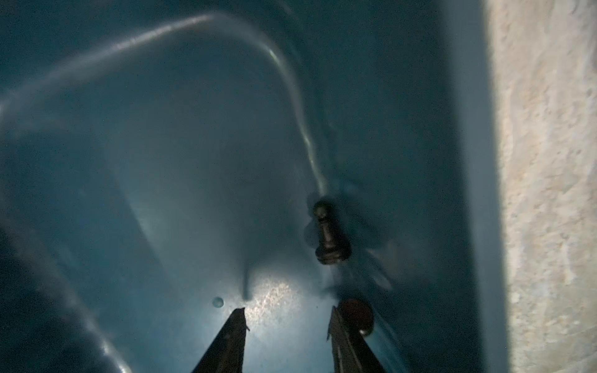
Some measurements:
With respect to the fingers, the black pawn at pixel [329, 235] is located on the right.
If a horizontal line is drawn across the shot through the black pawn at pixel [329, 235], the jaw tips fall below it.
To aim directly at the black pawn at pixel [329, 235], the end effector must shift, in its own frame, up.
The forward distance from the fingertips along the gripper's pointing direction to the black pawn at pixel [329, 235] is 1.4 centimetres.
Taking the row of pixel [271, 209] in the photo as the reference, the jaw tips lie below it.
